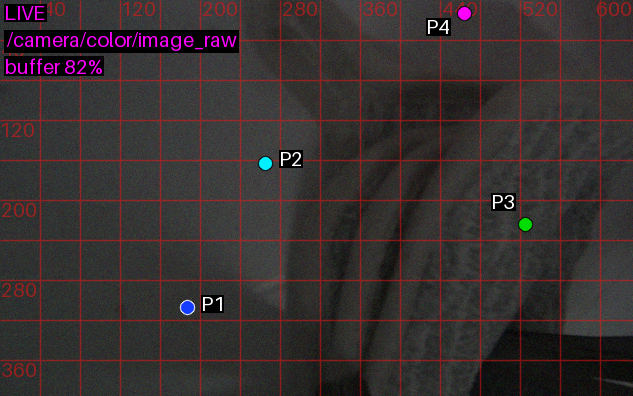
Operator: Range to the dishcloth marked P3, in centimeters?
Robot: Looks like 10.3cm.
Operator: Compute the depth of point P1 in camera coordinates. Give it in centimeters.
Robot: I'd estimate 7.6cm.
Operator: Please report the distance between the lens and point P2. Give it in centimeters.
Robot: 7.6cm, roughly.
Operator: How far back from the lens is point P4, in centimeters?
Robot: Depth: 9.6cm.
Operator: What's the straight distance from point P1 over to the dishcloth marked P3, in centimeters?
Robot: About 8.9cm, straight-line.
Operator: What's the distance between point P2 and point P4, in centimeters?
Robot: My estimate is 6.6cm.
